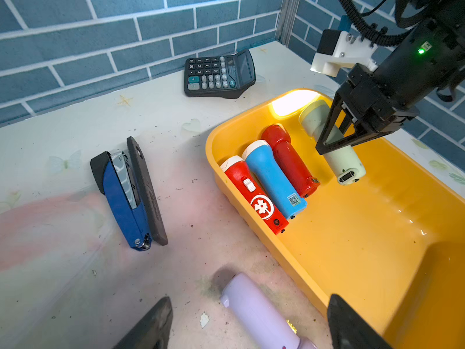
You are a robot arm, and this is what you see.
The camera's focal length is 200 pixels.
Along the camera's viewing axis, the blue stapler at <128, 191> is 10 in out.
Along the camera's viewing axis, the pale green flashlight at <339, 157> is 11 in out.
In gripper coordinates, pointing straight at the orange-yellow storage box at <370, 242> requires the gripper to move down.
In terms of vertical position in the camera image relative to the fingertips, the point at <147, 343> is further down.
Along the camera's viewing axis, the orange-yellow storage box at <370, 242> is 11 in out.
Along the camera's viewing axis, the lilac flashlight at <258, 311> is 8 in out.
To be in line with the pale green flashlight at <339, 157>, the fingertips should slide 5 in to the right.
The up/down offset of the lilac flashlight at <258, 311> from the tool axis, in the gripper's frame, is 4 in down.
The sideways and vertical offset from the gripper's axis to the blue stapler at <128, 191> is 6 in to the left and 1 in down.
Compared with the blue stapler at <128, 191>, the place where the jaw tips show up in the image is lower.
